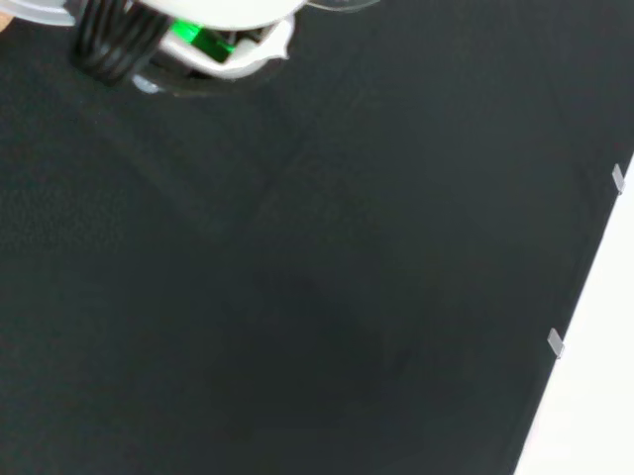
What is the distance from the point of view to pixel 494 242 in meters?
0.63

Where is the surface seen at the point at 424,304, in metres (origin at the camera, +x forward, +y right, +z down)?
(0.553, 0.096, 0.060)

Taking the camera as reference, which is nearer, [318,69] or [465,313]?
[318,69]

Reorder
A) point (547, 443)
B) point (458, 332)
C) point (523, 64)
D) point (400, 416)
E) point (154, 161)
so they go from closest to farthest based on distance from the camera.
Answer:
point (154, 161) → point (400, 416) → point (458, 332) → point (523, 64) → point (547, 443)

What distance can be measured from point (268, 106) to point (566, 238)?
1.631 feet

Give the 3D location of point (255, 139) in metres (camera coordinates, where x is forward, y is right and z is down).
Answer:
(0.398, -0.043, -0.066)

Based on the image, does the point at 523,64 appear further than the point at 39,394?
Yes

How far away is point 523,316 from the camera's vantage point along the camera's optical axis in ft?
2.28

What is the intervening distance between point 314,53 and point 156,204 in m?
0.16

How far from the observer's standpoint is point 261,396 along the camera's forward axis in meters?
0.42

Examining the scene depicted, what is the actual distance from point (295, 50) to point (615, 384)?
538 millimetres

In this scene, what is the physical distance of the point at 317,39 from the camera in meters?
0.43

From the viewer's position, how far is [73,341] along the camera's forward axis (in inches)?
12.78

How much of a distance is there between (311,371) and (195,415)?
0.10 meters

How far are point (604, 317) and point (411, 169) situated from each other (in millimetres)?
392

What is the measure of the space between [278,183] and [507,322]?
368mm

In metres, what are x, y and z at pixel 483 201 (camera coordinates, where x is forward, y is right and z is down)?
(0.610, 0.165, -0.037)

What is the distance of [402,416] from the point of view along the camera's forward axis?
1.785 feet

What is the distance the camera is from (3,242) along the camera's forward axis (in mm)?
296

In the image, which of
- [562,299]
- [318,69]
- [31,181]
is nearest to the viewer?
[31,181]

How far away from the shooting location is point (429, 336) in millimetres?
563

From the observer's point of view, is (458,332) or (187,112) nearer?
(187,112)

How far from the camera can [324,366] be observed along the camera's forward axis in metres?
0.47
